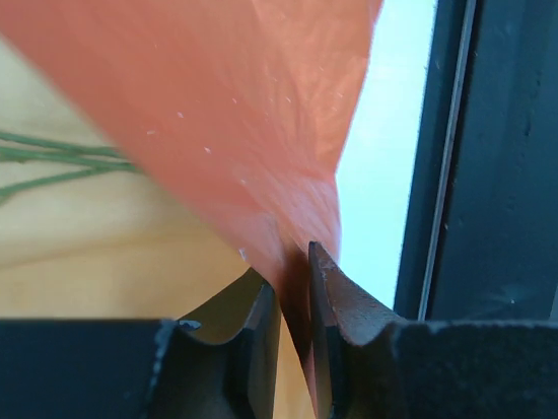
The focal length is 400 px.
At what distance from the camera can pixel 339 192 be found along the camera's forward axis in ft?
1.023

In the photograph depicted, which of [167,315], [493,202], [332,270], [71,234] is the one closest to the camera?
[332,270]

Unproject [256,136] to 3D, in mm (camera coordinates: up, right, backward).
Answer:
(50, -15, -275)

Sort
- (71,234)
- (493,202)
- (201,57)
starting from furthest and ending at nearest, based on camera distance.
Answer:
(493,202) → (71,234) → (201,57)

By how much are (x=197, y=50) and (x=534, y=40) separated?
0.268 metres

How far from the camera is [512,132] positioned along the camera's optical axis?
0.324m

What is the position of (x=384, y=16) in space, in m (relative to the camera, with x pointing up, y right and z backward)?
(0.142, 0.077, -0.286)

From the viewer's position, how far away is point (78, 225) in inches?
11.18

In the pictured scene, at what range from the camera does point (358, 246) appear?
1.069 ft

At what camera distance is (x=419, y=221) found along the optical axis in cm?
33.1

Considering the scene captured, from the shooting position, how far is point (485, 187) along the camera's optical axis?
33.2cm

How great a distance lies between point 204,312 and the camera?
0.085 m

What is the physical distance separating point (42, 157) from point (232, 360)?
10.23 inches

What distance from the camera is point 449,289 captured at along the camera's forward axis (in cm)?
35.0

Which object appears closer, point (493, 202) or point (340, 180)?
point (340, 180)

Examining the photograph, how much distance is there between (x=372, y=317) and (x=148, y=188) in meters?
0.238

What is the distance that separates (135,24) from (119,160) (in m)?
0.089

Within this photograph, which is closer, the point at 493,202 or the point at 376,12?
the point at 376,12

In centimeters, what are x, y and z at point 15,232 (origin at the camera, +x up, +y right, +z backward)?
(-1.6, -17.9, -27.8)

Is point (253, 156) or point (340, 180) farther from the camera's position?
point (340, 180)

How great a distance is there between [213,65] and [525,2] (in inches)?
9.87

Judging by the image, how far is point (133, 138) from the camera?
274mm

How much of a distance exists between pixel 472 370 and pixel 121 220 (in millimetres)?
287
